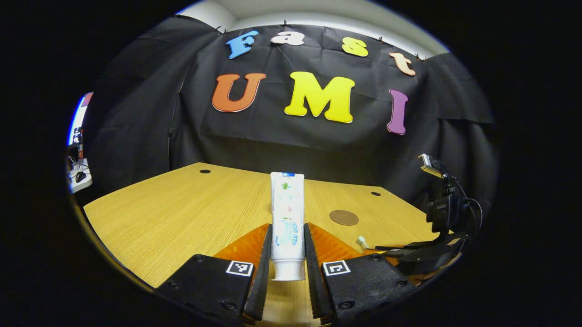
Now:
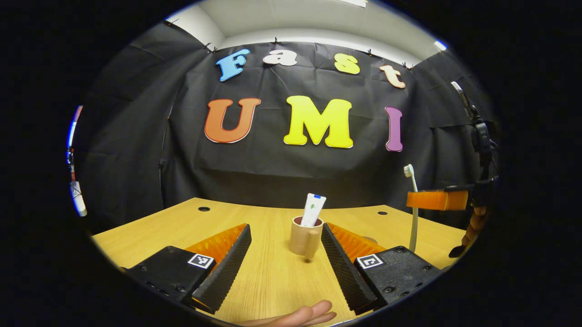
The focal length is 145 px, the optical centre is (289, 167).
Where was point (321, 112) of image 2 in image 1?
[323, 88]
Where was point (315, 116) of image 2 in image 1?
[317, 91]
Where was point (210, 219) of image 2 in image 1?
[209, 179]
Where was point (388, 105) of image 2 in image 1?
[393, 88]
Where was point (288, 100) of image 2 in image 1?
[292, 75]
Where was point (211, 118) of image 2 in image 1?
[219, 91]
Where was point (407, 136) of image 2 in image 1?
[412, 121]
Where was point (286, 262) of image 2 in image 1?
[262, 215]
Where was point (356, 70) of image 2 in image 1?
[364, 53]
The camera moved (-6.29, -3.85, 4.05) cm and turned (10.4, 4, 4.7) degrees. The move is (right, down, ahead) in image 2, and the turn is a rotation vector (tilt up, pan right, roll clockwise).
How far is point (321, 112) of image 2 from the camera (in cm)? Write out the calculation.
Match in image 1: (323, 88)
Lens distortion: too large to triangulate
Depth by eye ~ 64.9 cm
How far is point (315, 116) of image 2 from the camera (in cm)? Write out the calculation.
Match in image 1: (317, 91)
Lens distortion: too large to triangulate
Depth by eye ~ 64.6 cm
